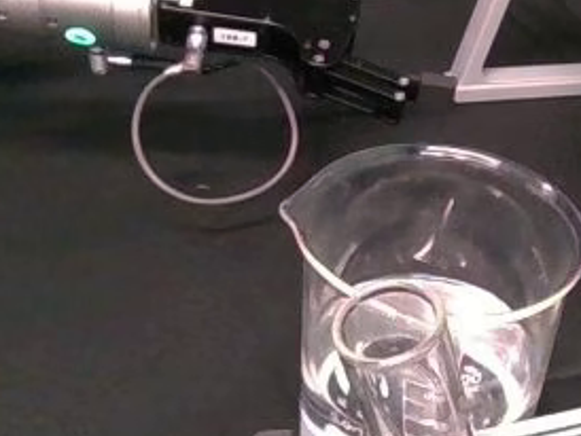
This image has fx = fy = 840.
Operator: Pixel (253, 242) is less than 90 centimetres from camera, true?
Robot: yes
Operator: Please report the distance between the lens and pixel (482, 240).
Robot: Roughly 29.7 centimetres.
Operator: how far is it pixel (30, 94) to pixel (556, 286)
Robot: Close to 40.7 centimetres.
